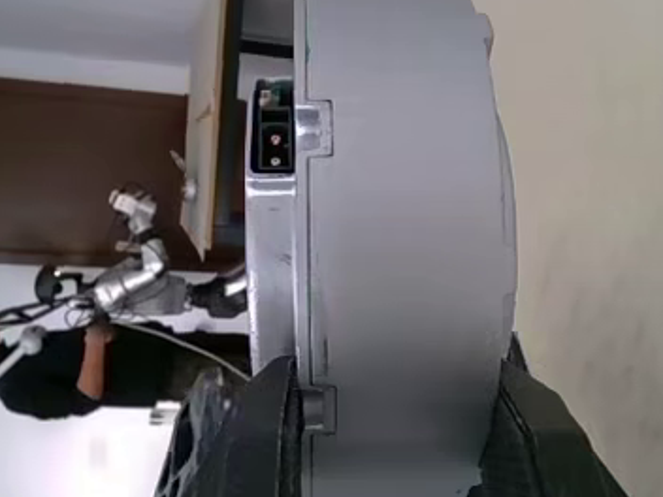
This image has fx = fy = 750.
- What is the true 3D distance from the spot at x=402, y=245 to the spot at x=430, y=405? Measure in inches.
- roughly 0.8 in
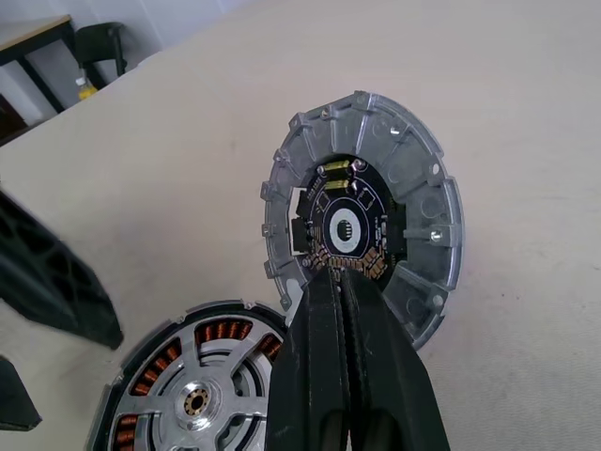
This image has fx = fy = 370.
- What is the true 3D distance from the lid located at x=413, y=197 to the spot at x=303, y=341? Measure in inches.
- roughly 1.9 in
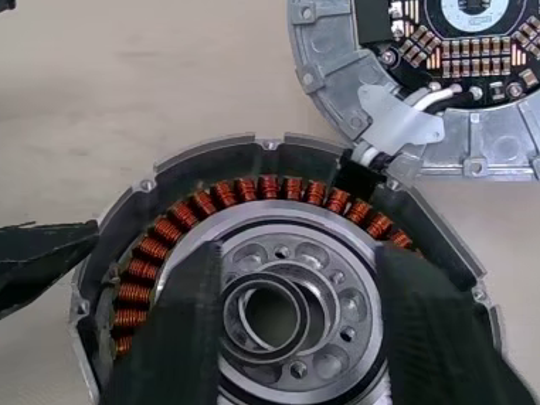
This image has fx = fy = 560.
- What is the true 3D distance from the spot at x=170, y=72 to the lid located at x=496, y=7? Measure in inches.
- roughly 4.2 in
